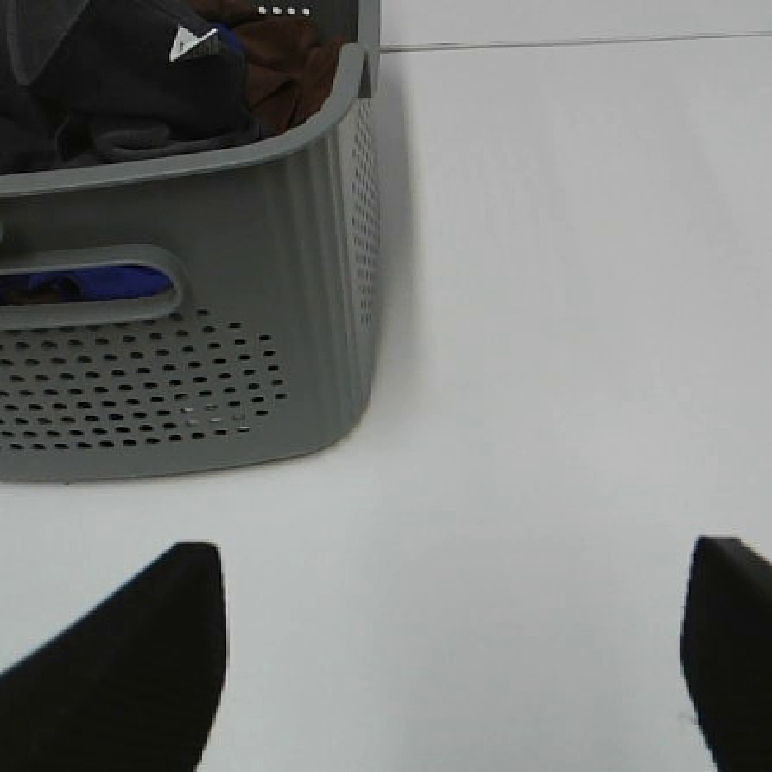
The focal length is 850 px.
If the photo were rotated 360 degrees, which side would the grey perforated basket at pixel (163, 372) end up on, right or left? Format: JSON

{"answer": "left"}

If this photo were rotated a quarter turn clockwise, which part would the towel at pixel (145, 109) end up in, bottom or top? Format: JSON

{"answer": "top"}

